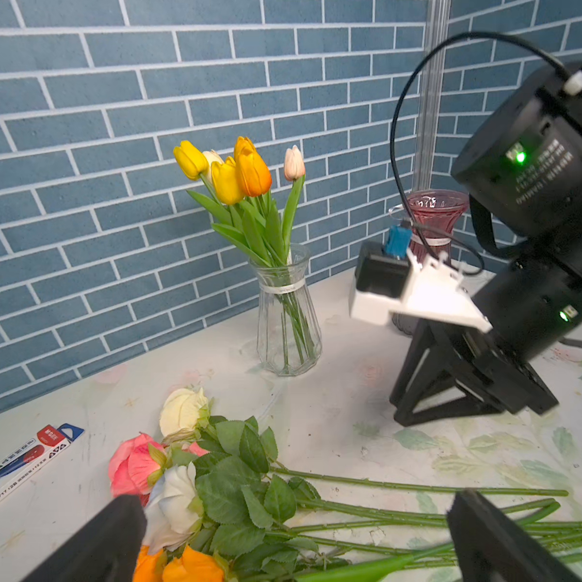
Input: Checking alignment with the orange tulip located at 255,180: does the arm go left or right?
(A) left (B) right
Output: A
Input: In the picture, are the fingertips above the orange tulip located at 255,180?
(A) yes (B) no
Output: B
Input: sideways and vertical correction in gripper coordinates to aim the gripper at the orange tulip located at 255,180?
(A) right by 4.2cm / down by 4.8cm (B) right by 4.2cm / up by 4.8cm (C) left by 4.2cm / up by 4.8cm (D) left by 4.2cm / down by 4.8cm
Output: C
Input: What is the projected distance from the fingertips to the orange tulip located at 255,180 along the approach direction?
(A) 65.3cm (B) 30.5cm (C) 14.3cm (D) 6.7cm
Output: B
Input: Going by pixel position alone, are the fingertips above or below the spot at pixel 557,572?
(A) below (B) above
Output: B
